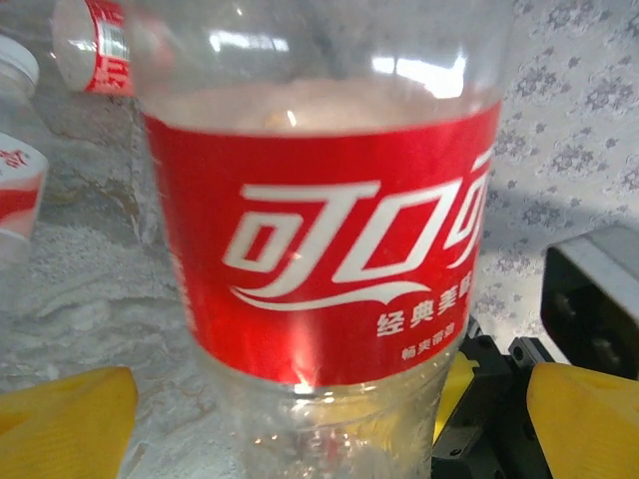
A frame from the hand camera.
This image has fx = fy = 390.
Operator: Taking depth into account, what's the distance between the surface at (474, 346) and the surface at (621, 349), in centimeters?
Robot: 5.8 cm
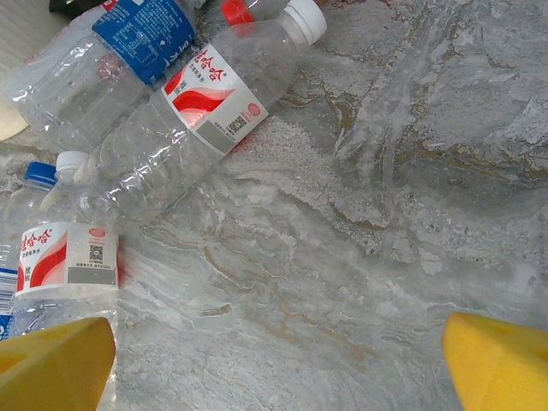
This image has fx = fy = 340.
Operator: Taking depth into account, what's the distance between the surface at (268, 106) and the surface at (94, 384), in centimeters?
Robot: 20.8 cm
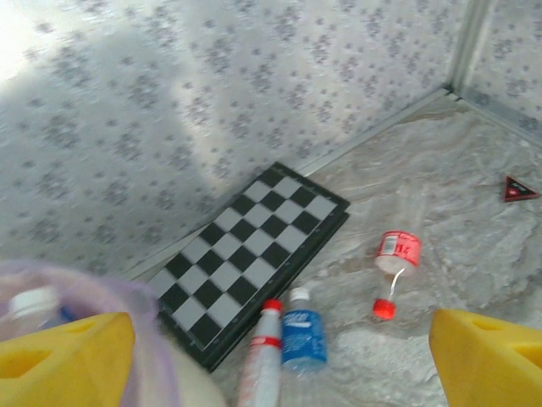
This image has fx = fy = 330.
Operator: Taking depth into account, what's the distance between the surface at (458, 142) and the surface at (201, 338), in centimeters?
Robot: 61.8 cm
